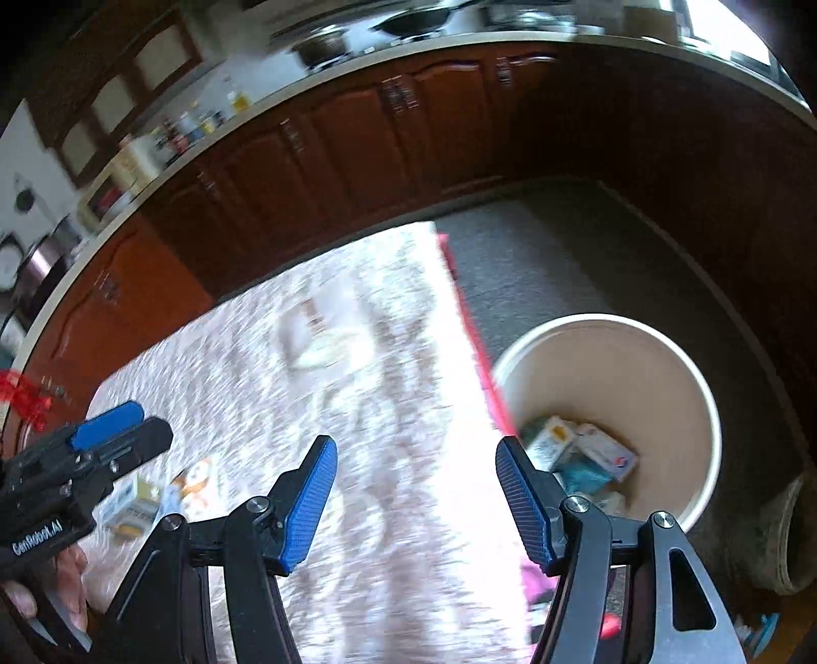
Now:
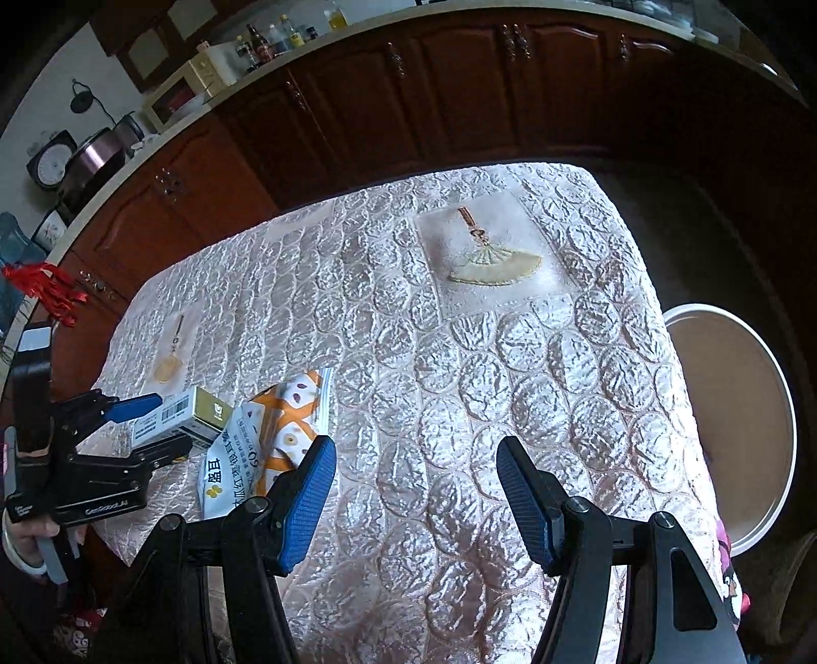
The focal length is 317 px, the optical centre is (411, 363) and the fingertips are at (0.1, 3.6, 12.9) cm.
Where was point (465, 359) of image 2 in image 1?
[299, 433]
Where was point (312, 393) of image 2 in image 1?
[205, 473]
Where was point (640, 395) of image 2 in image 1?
[424, 440]
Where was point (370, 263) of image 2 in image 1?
[245, 362]
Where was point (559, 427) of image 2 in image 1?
[361, 477]
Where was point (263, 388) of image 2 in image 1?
[178, 473]
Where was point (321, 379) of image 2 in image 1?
[211, 462]
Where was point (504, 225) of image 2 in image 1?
[336, 309]
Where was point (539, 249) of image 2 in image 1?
[360, 324]
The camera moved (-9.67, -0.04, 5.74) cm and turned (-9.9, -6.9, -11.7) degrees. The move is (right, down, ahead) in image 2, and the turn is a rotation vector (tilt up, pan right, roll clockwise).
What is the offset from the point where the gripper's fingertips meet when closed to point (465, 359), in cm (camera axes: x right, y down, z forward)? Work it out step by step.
Match in image 1: (299, 433)
Lens distortion: too large to triangulate
Depth ~ 19.0 cm
Right of the camera = (x - centre x) * depth / focal length = (465 - 411) * 19.0 / 317 = 3.2 cm
Down from the camera = (y - centre y) * depth / focal length = (359 - 363) * 19.0 / 317 = -0.2 cm
Offset = (right, down, depth) - fingertips = (3.2, -0.2, 19.0) - (0.1, 3.6, 12.9) = (3.1, -3.8, 6.1) cm
Between the fingers? no
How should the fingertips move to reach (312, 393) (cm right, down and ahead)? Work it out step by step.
Match in image 1: (205, 473)
Lens distortion: too large to triangulate
Depth ~ 18.7 cm
Right of the camera ~ -6.1 cm
Down from the camera ~ 1.8 cm
Offset = (right, down, depth) - fingertips = (-6.1, 1.8, 18.7) - (0.1, 3.6, 12.9) = (-6.2, -1.8, 5.8) cm
Between the fingers? no
